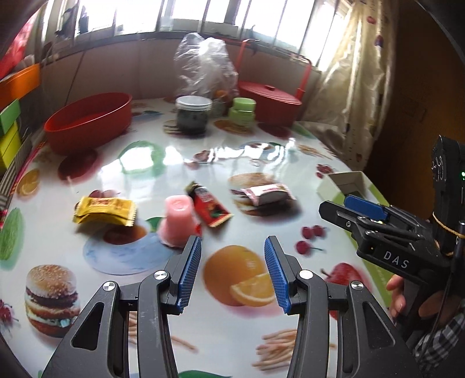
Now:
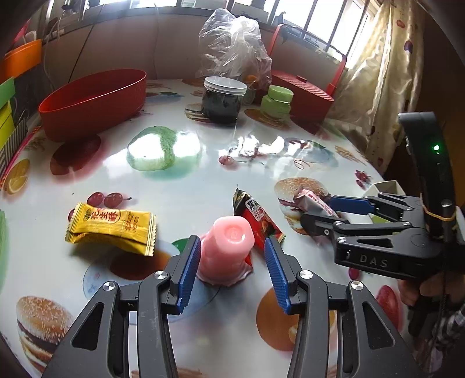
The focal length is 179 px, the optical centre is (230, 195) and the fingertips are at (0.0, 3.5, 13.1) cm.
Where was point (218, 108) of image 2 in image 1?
[188, 123]
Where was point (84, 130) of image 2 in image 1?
[83, 146]
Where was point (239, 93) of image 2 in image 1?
[204, 109]
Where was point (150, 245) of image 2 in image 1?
[130, 220]
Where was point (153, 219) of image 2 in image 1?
[133, 205]
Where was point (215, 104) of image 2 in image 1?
[186, 119]
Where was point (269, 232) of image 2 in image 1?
[215, 211]
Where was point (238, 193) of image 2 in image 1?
[192, 184]
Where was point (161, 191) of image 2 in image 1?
[141, 187]
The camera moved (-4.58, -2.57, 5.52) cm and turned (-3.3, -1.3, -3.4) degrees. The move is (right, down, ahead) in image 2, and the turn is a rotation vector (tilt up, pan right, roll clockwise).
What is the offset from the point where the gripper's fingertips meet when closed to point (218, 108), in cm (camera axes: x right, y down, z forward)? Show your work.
Match in image 1: (188, 123)
Lens distortion: too large to triangulate
Depth by eye ~ 26.1 cm
Right of the camera ~ -2.0 cm
Down from the camera ~ -13.8 cm
Offset = (right, down, depth) - fingertips = (-2.0, -13.8, 26.1) - (0.0, 3.5, 13.1) = (-2.0, -17.3, 13.0) cm
Between the fingers? no
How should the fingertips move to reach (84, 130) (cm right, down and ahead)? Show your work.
Match in image 1: (83, 146)
Lens distortion: too large to triangulate
Depth by eye ~ 17.4 cm
Right of the camera ~ -20.4 cm
Down from the camera ~ -9.0 cm
Offset = (right, down, depth) - fingertips = (-20.4, -9.0, 17.4) - (0.0, 3.5, 13.1) = (-20.4, -12.5, 4.3) cm
Between the fingers? no
